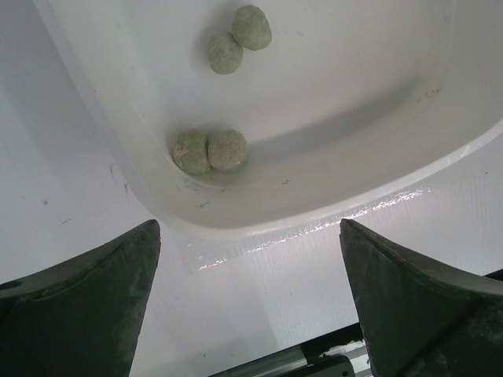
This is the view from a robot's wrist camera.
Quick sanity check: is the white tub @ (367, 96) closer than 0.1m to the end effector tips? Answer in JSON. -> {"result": false}
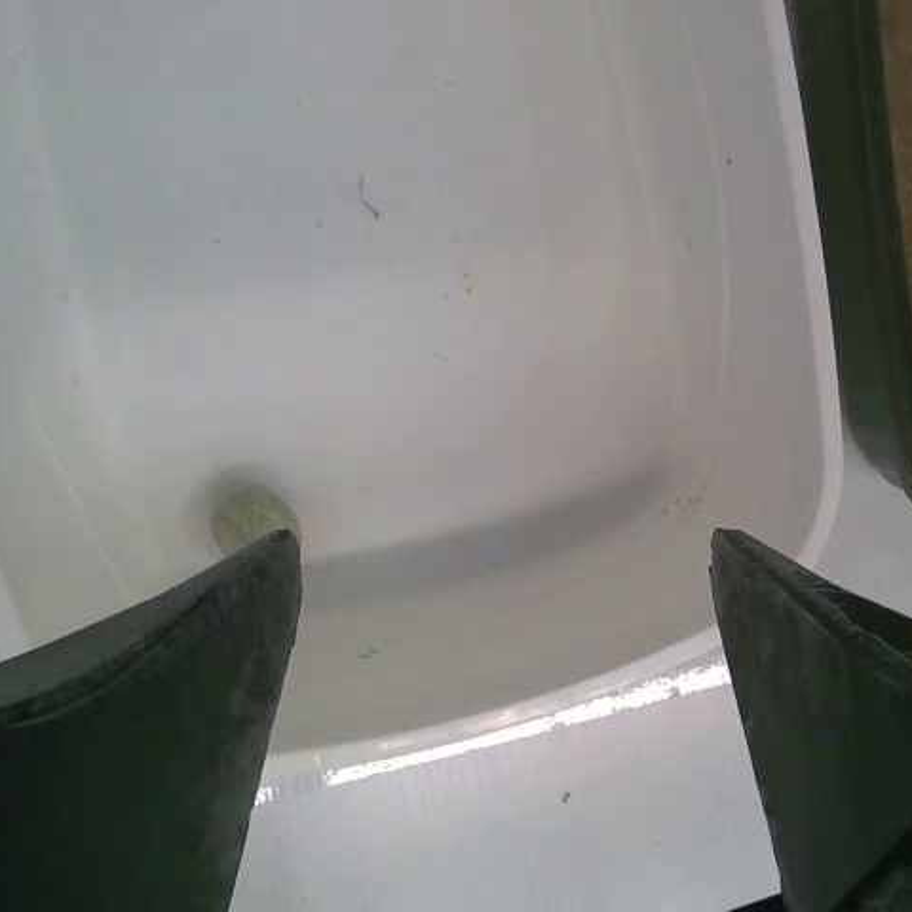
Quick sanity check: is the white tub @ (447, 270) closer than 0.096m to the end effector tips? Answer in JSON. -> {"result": false}
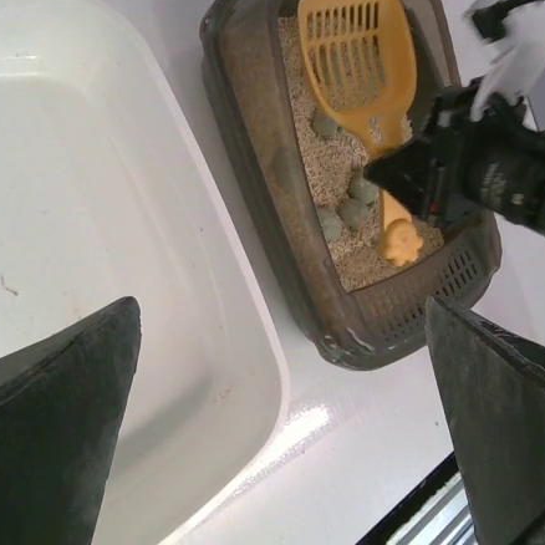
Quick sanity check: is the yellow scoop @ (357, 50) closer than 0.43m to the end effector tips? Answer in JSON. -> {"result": true}
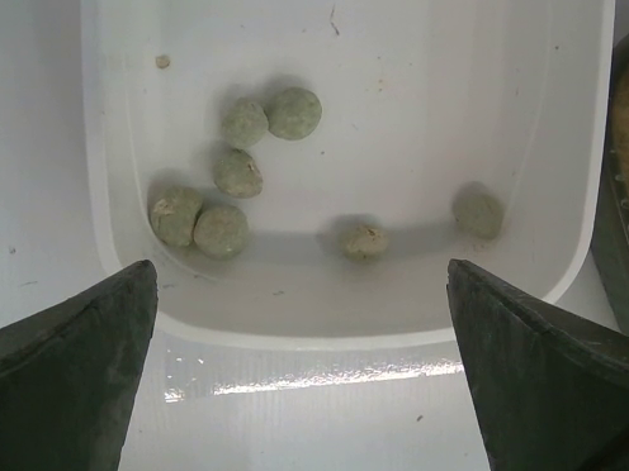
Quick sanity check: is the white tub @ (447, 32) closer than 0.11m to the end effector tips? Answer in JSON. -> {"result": false}
